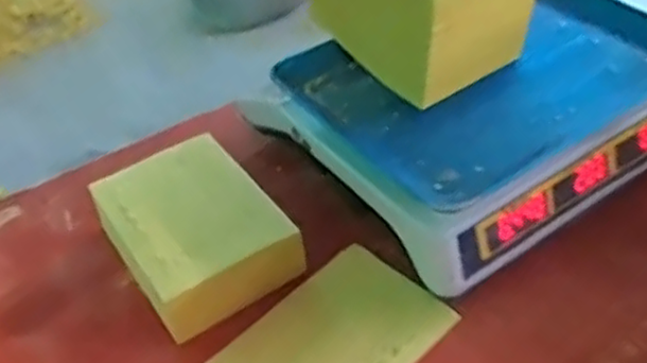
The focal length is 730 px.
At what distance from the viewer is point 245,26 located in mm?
2354

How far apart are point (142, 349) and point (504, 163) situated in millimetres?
310

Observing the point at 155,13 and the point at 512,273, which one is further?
the point at 155,13

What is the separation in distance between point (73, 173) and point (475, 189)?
41.2 centimetres

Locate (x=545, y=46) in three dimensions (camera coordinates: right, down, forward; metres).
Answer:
(0.198, -0.120, 0.639)

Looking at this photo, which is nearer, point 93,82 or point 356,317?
point 356,317

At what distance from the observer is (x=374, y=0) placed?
58.7 centimetres

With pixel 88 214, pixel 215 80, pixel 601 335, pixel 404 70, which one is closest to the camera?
pixel 601 335

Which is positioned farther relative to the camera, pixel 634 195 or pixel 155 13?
pixel 155 13

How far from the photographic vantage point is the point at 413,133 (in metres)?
0.576

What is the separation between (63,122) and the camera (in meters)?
2.406

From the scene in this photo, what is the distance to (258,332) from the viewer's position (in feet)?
1.859

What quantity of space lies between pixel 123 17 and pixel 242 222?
209.2 centimetres

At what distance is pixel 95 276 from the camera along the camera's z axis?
0.635 metres

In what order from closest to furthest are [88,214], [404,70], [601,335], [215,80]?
[601,335] → [404,70] → [88,214] → [215,80]

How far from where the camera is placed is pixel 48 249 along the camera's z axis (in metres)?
0.659

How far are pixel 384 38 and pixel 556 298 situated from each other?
0.249 metres

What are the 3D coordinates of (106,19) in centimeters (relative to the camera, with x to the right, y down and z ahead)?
(-73.1, -54.7, 250.7)

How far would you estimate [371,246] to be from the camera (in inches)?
24.84

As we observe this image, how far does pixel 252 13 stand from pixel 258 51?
0.122 metres

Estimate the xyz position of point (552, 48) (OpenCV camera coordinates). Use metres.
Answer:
(0.204, -0.118, 0.639)

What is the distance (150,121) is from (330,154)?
1.895 meters

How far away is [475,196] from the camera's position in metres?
0.526
